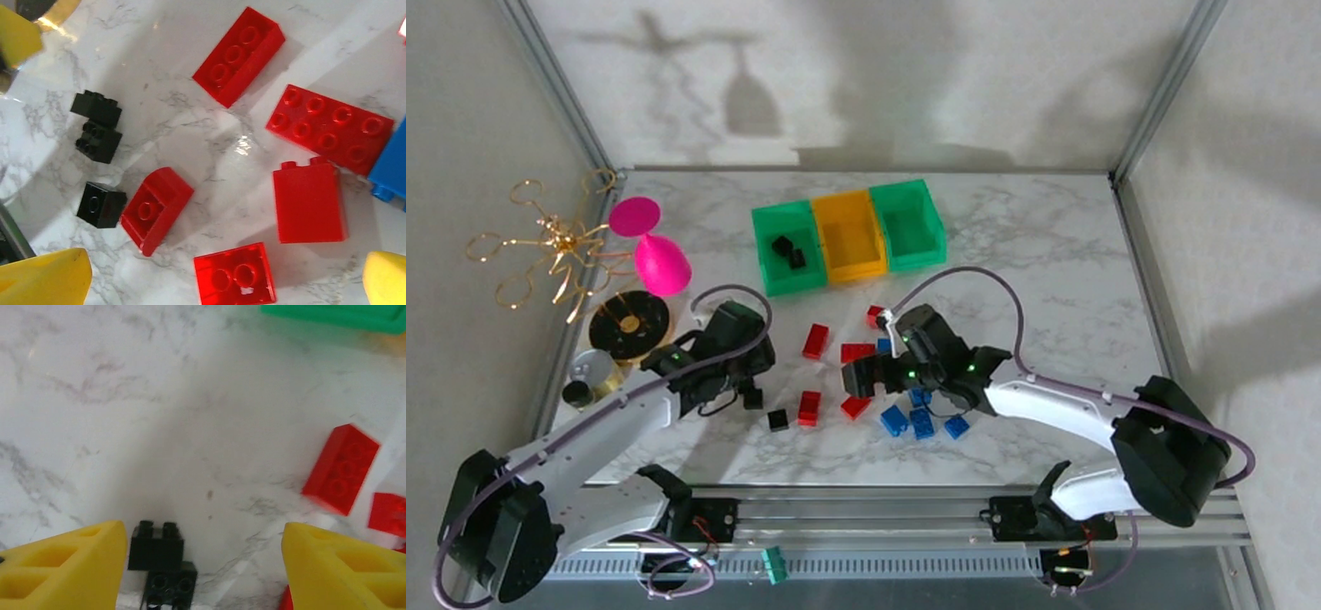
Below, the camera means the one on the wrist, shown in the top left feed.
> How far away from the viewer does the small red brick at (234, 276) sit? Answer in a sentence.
Along the camera's viewing axis, the small red brick at (234, 276) is 16.0 centimetres out.
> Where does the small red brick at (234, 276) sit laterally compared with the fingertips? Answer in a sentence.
The side-to-side move that centers the gripper on the small red brick at (234, 276) is 0.4 centimetres right.
